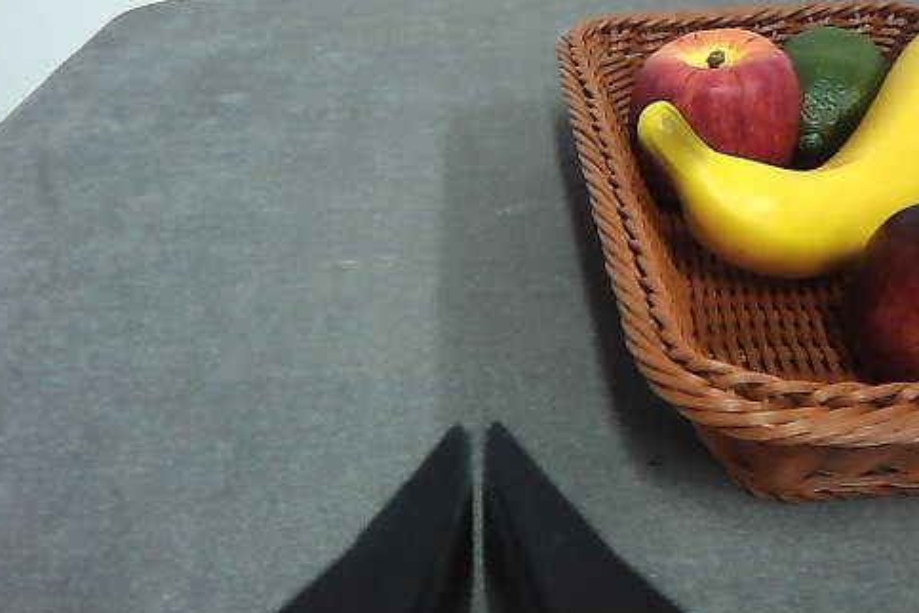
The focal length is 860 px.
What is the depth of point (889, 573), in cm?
23.4
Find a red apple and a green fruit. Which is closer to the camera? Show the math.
Red apple: at (727, 79), depth ~ 33.5 cm
Green fruit: at (841, 65), depth ~ 37.8 cm
Compare the depths: 33.5 < 37.8
Closer: red apple
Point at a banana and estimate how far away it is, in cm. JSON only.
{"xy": [779, 221], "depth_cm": 29.6}
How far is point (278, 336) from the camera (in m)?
0.328
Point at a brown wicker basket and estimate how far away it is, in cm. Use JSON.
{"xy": [744, 351], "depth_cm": 29.9}
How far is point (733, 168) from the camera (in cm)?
29.9
